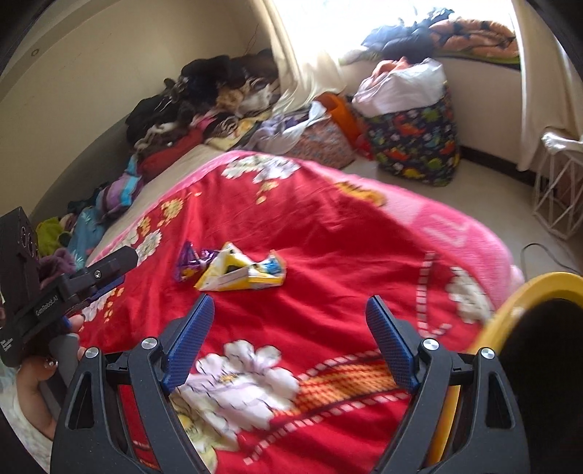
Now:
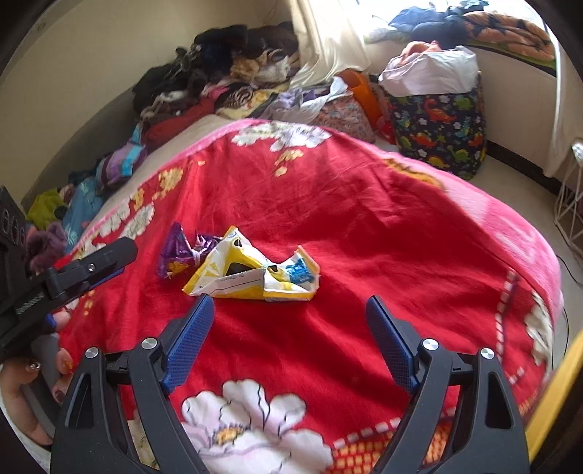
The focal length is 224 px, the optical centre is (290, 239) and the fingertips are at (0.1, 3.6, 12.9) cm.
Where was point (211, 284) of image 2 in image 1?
[215, 281]
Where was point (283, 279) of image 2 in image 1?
[262, 271]
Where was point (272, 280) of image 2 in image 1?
[254, 271]
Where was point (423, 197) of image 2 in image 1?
[358, 209]
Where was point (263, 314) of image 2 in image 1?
[251, 297]
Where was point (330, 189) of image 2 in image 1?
[295, 211]
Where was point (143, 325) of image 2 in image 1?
[164, 316]
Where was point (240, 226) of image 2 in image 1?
[233, 241]
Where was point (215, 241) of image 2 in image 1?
[215, 253]
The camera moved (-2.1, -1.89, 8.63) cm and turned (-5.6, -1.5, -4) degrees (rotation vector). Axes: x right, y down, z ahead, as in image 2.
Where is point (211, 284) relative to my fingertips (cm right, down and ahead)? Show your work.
In image 1: (215, 281)
Lens distortion: small
Without the rotation = (215, 281) rotated by (5.6, 1.5, 4) degrees = (220, 253)
Shift in y = 253 - 284 = -31 px
Pixels from centre = 253 - 239 = 14 px
Depth = (focal length × move down - pixels from centre × move ahead) / shift = (224 × (-1.89) - 14 × 8.63) / (-31) = (-423.36 - 120.82) / (-31) = -544.18 / (-31) = 17.6 cm
Right of the camera ≈ -6.5 cm
Down from the camera ≈ 3.7 cm
Offset = (right, down, depth) - fingertips = (-6.5, 3.7, 17.6) - (0.1, 3.6, 12.9) = (-6.6, 0.1, 4.7) cm
Between the fingers? no
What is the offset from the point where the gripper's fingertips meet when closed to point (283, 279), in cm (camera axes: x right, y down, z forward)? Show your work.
In image 1: (262, 271)
Lens distortion: small
Without the rotation = (262, 271) rotated by (5.6, 1.5, 4) degrees = (267, 247)
Shift in y = 247 - 279 = -32 px
Pixels from centre = 247 - 239 = 8 px
Depth = (focal length × move down - pixels from centre × move ahead) / shift = (224 × (-1.89) - 8 × 8.63) / (-32) = (-423.36 - 69.04) / (-32) = -492.4 / (-32) = 15.4 cm
Right of the camera = (x - centre x) × depth / focal length = (283 - 290) × 15.4 / 224 = -0.5 cm
Down from the camera = (y - centre y) × depth / focal length = (279 - 239) × 15.4 / 224 = 2.8 cm
Offset = (right, down, depth) - fingertips = (-0.5, 2.8, 15.4) - (0.1, 3.6, 12.9) = (-0.6, -0.8, 2.5) cm
Between the fingers? no
